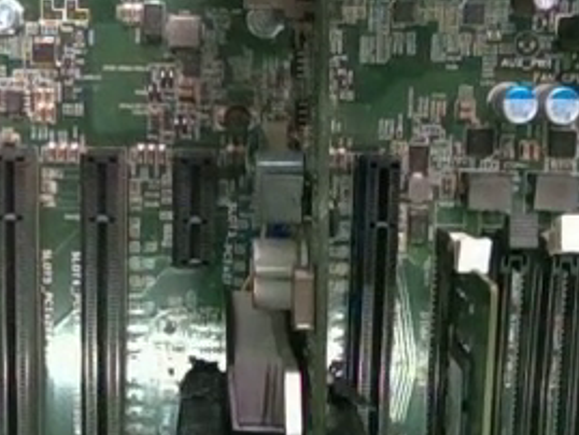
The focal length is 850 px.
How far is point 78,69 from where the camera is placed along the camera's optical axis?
186 mm

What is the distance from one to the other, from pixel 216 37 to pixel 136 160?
0.033 m

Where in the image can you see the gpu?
(265, 337)

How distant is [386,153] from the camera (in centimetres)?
19.2

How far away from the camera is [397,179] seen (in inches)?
7.53

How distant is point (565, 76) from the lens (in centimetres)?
19.4

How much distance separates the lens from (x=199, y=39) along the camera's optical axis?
185 mm

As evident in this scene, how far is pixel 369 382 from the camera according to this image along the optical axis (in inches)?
7.92

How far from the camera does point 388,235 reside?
0.193m

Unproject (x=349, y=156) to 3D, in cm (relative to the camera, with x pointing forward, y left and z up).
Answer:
(19.3, -1.3, 1.4)

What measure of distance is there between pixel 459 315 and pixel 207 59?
7.9 cm

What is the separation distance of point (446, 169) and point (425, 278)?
0.026m

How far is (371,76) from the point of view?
0.191m

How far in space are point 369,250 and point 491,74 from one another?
4.8 centimetres

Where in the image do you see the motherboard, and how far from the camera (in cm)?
(162, 100), 18.9 cm

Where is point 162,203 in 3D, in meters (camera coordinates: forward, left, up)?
(0.194, 0.029, 0.003)
